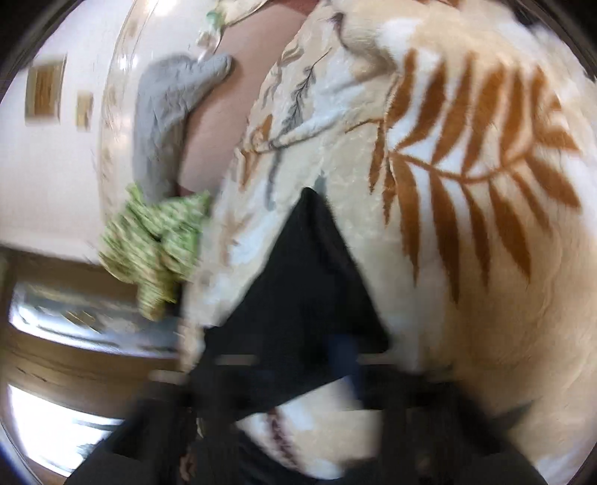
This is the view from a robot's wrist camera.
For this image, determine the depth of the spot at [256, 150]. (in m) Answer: Close to 0.354 m.
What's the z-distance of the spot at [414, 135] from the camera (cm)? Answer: 8.9 cm.
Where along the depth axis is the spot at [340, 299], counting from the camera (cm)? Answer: About 13.4 cm.
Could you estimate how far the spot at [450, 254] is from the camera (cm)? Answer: About 7.8 cm from the camera.
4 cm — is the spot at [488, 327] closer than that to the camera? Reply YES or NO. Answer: NO
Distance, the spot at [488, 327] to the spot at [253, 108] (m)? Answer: Approximately 0.577 m.
